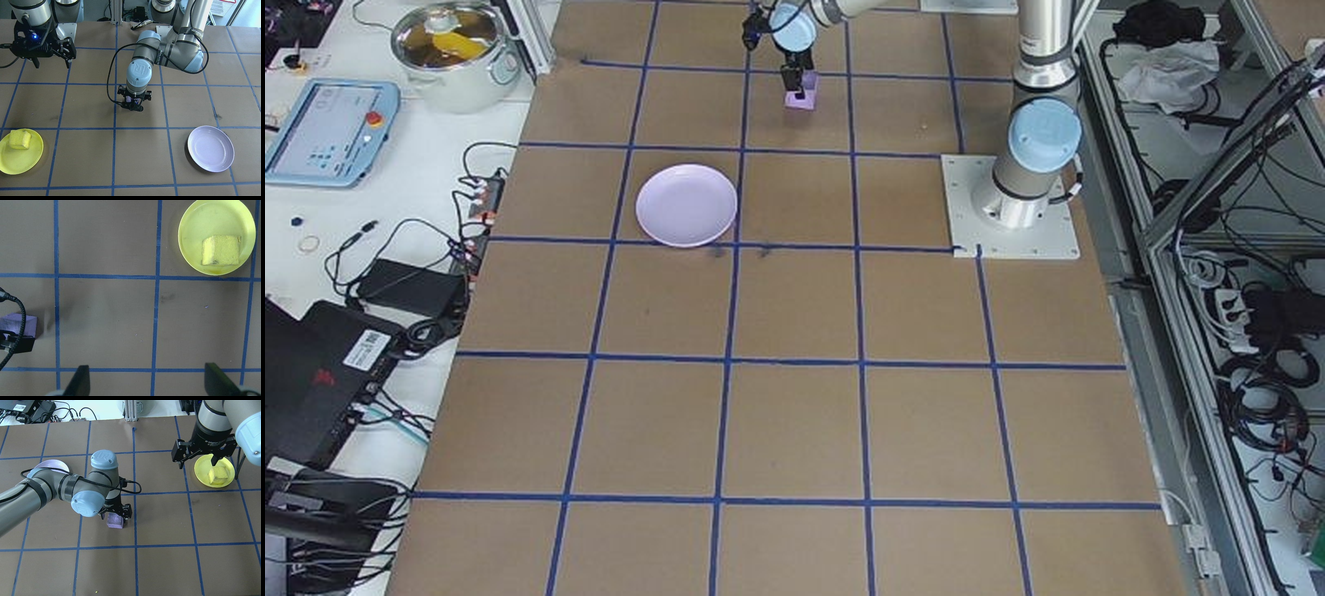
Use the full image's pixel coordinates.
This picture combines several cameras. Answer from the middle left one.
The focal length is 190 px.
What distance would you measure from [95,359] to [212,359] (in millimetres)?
305

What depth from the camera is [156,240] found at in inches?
17.79

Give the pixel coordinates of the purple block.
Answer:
(18, 324)

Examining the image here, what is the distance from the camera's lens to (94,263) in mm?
453

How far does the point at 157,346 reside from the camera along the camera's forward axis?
483 mm

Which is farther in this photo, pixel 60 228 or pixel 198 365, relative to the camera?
pixel 198 365

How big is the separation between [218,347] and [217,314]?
0.288 ft

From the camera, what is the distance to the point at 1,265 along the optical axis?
44.7 centimetres

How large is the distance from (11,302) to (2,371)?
181mm

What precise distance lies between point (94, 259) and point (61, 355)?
0.254m

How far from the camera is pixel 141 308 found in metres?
0.470

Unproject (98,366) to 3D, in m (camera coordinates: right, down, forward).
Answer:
(-0.085, 0.175, 0.484)

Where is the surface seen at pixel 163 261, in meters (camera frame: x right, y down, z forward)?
(0.076, -0.089, 0.458)

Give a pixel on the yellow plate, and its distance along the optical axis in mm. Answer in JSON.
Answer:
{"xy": [191, 232], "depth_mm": 450}

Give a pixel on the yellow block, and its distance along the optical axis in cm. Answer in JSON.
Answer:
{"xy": [221, 250], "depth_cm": 40.7}

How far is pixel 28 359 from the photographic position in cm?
47.6

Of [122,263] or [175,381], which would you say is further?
[175,381]

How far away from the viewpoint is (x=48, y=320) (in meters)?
0.466

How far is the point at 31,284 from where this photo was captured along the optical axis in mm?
454

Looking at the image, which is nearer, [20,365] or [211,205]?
[211,205]
